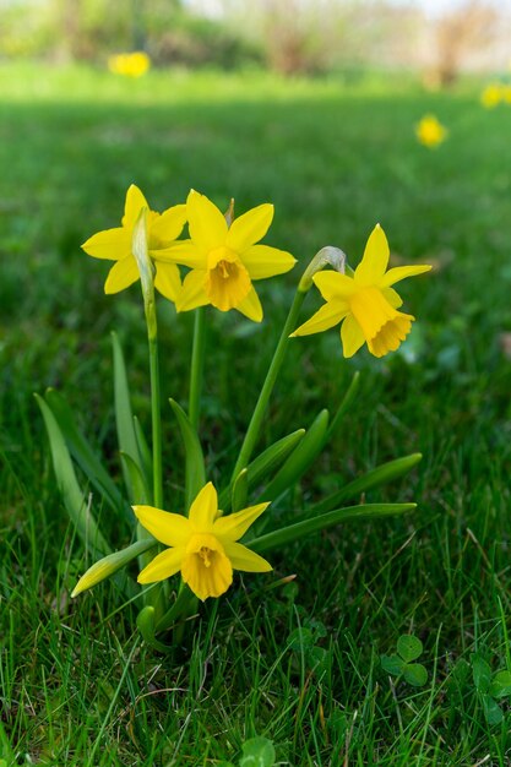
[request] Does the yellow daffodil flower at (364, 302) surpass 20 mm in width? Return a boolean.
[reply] true
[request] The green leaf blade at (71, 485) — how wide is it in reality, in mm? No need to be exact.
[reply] 10 mm
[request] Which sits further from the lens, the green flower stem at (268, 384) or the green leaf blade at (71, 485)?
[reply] the green leaf blade
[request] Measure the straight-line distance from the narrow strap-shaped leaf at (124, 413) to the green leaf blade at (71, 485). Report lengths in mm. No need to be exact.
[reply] 50 mm
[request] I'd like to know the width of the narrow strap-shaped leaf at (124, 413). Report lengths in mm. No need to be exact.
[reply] 9 mm
